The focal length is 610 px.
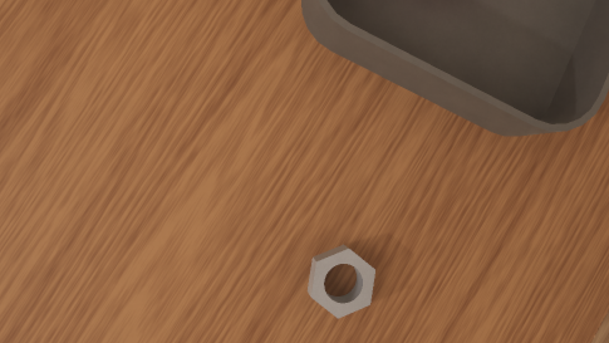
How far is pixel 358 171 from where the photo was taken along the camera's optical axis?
0.340m

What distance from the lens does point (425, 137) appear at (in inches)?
13.55

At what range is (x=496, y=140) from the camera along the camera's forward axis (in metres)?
0.349

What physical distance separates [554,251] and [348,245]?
0.123m

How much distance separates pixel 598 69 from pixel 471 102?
0.072 meters

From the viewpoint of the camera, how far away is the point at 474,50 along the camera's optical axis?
13.54 inches

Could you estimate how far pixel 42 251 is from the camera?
12.70 inches

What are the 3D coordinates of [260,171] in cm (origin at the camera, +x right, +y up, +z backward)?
(-2.4, 0.0, -33.4)

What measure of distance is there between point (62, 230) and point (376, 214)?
16.6cm

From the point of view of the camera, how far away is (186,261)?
1.084 feet

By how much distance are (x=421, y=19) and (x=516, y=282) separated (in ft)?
0.528

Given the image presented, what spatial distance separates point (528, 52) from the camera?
34.7 centimetres

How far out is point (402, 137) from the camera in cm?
34.3

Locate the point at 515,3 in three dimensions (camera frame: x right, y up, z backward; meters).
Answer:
(0.123, 0.098, -0.346)
